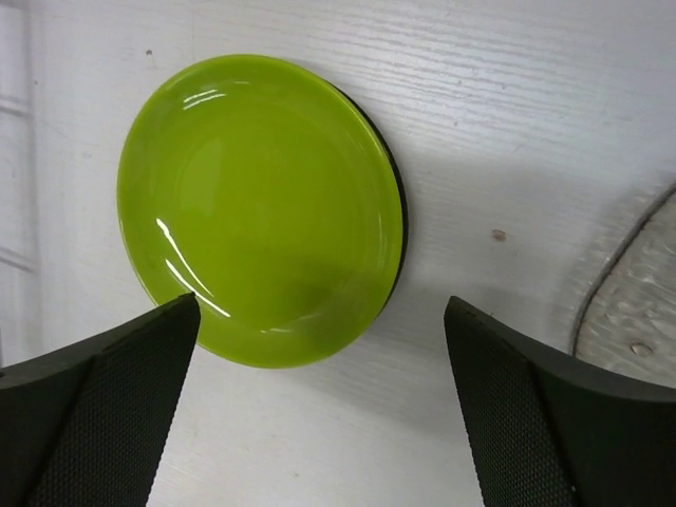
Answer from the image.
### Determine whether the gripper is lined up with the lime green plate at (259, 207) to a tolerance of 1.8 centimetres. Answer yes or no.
No.

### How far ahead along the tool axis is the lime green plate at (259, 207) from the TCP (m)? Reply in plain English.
Looking down the gripper's axis, the fingertips are behind the lime green plate at (259, 207) by 0.075 metres.

